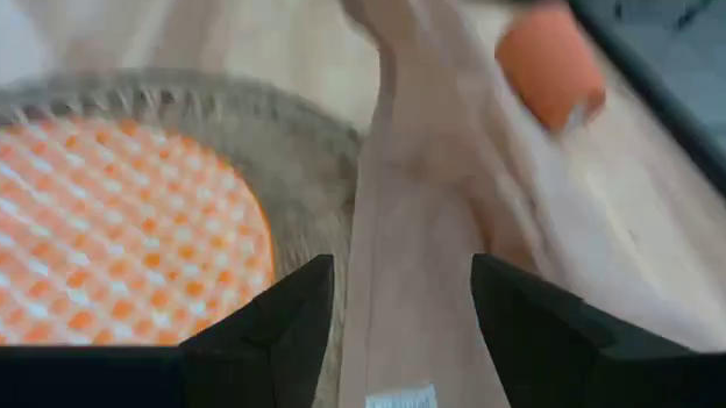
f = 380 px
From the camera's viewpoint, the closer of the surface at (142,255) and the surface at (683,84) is the surface at (142,255).
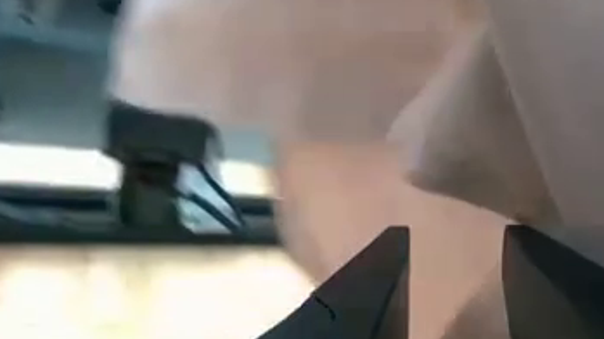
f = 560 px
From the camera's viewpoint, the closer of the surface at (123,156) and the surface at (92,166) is the surface at (123,156).
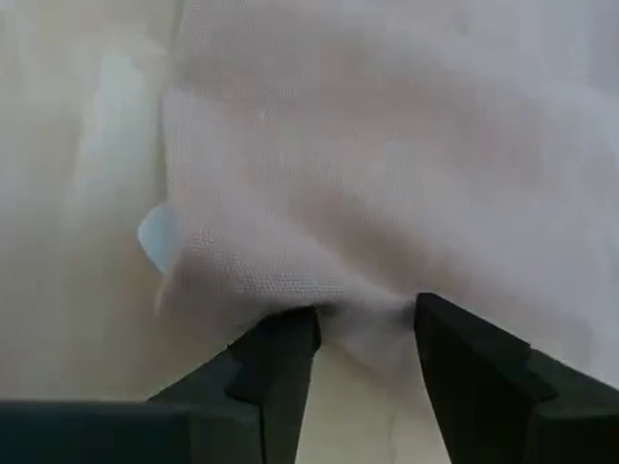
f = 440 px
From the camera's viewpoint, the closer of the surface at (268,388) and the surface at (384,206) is the surface at (268,388).
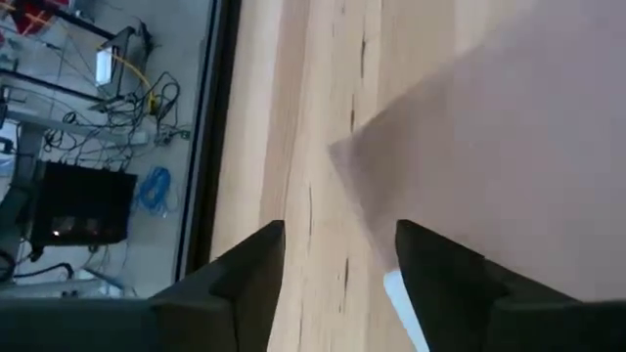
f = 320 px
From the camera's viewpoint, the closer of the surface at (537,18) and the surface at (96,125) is the surface at (537,18).
